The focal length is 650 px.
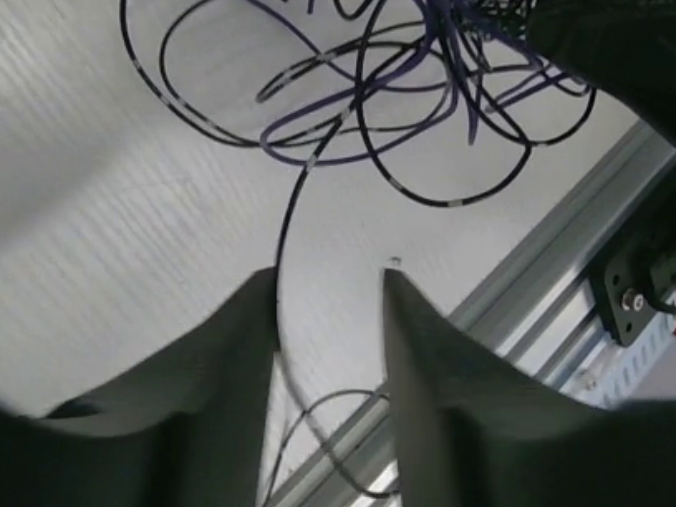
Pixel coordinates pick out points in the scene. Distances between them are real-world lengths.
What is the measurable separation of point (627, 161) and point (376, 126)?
188mm

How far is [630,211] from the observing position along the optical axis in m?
0.38

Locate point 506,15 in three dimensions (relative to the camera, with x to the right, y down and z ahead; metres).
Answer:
(0.042, -0.061, 0.163)

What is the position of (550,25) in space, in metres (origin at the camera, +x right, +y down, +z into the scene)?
(0.050, -0.054, 0.150)

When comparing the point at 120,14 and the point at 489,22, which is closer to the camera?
the point at 489,22

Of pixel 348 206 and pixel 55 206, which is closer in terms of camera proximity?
pixel 55 206

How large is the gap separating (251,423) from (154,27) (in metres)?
0.14

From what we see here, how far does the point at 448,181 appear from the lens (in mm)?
285

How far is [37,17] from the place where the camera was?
17.5cm

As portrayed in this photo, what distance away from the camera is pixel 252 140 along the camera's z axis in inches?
8.78

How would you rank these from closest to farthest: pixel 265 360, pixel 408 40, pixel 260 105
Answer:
pixel 265 360 < pixel 260 105 < pixel 408 40

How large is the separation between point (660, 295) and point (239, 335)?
0.36 meters

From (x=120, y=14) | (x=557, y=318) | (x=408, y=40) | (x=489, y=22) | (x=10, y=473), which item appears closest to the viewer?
(x=10, y=473)

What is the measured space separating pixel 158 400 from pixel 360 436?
0.763 ft

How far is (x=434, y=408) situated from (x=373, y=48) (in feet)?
0.64

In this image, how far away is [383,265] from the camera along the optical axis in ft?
0.91

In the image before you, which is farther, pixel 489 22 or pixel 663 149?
pixel 663 149

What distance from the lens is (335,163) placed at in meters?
0.25

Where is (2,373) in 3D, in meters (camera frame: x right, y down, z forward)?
(-0.104, 0.037, 0.196)

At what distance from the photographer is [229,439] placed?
80 mm

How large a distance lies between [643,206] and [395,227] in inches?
7.48

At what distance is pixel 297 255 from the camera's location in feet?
0.81

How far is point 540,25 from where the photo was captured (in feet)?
0.50
